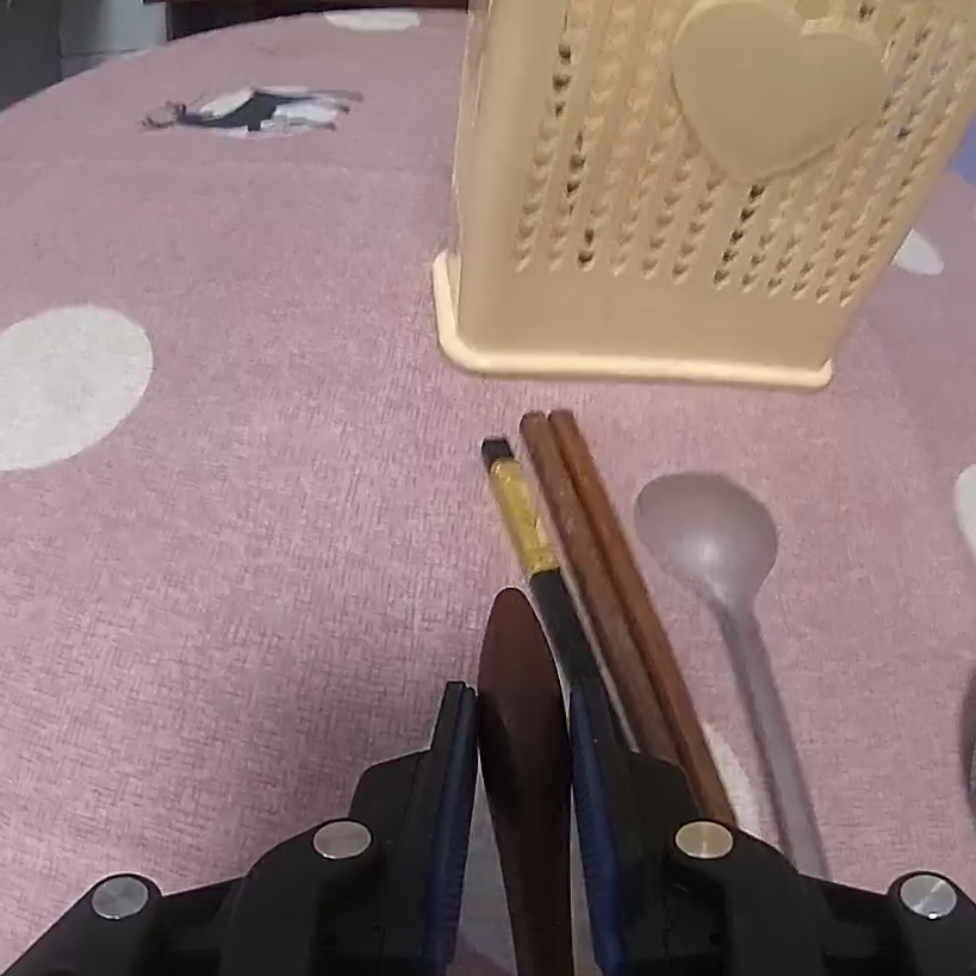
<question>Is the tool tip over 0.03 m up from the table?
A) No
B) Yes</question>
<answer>A</answer>
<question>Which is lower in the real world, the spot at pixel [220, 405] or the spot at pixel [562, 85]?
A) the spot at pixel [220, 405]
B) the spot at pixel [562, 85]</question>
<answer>A</answer>
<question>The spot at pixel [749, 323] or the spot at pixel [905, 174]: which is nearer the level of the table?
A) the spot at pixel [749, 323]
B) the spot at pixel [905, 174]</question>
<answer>A</answer>
